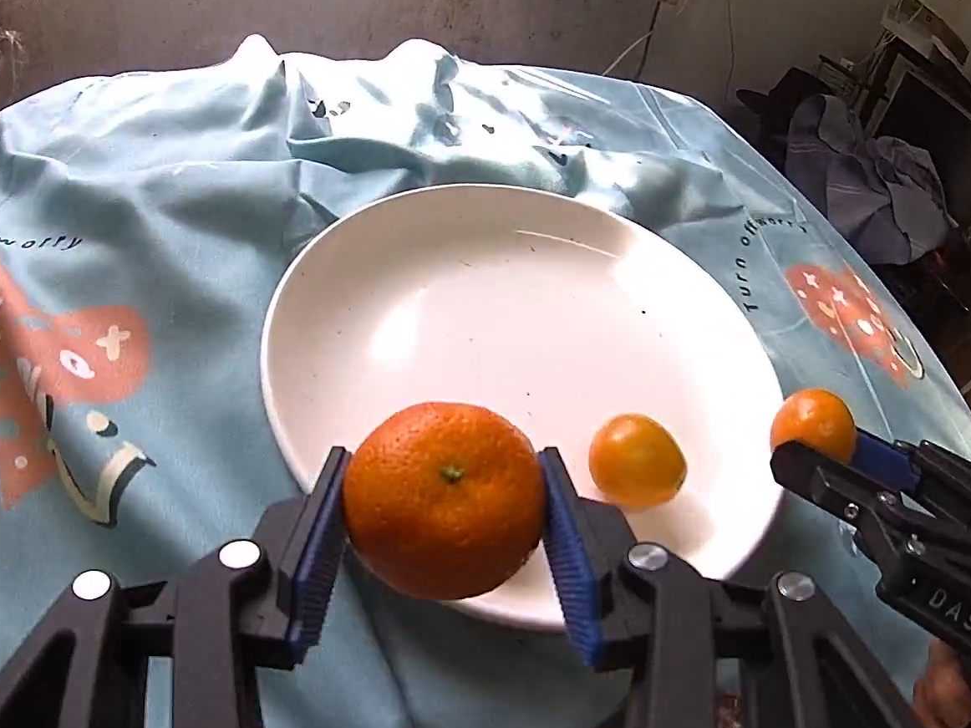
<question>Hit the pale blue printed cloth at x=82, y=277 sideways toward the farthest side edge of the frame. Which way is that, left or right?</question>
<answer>right</answer>
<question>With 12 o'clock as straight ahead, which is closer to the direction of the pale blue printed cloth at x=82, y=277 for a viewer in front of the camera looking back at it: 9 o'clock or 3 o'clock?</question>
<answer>3 o'clock</answer>
